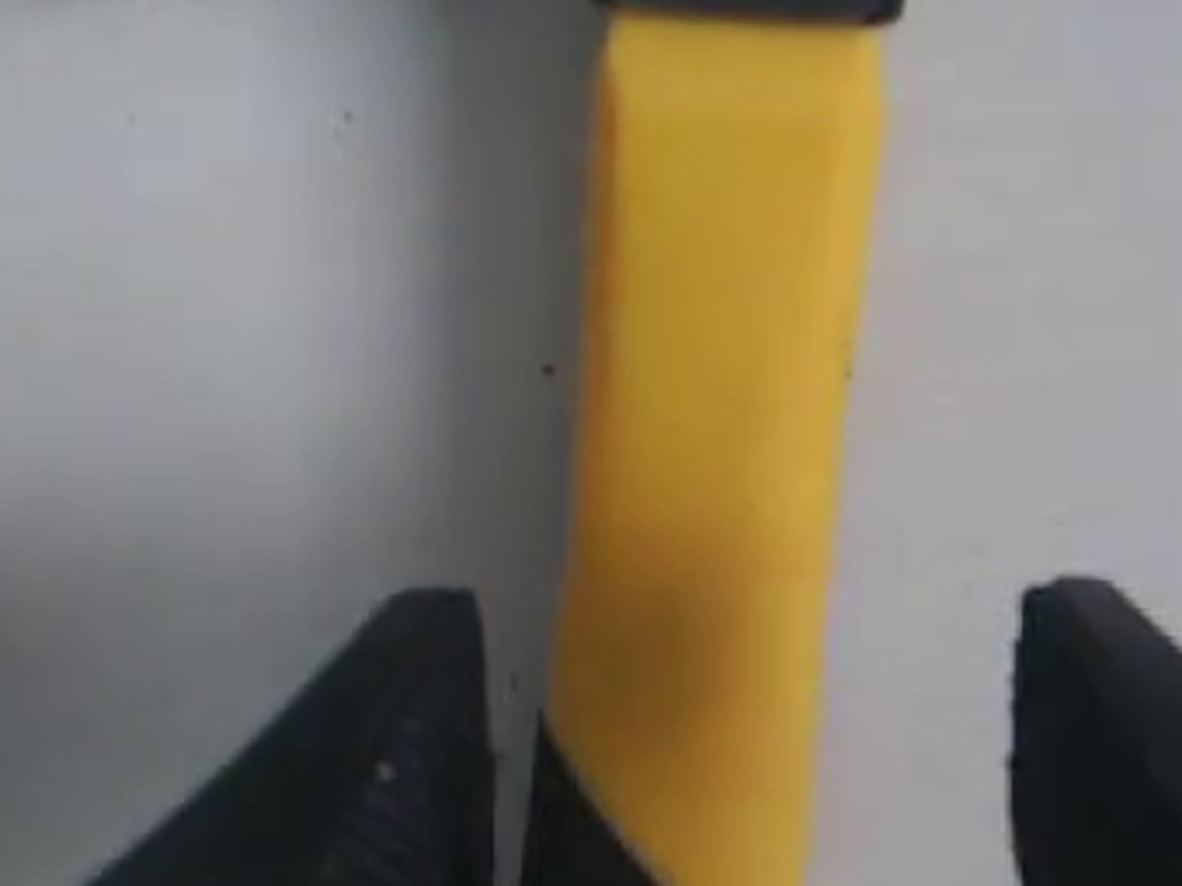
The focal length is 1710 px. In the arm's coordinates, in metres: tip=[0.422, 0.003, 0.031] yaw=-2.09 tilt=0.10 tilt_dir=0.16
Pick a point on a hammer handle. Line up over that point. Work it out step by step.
Hammer handle: pixel (735, 130)
Spot straight below the gripper: (769, 531)
Offset right in the picture: about -0.004 m
Offset up in the picture: about 0.036 m
Picture right, in the arm's axes = (cos(yaw), sin(yaw)) = (cos(-2.09), sin(-2.09)) = (-0.496, -0.868)
Picture up, in the arm's axes = (-sin(yaw), cos(yaw)) = (0.868, -0.496)
Move = offset right * picture right + offset up * picture up = -0.004 * (-0.496, -0.868) + 0.036 * (0.868, -0.496) = (0.033, -0.014) m
Target = tip + move = (0.422, 0.003) + (0.033, -0.014) = (0.455, -0.011) m
Distance to move = sqrt(0.033^2 + (-0.014)^2) = 0.036 m
Lined up to begin with (within 0.02 m)? 0.036 >= 0.02, so no
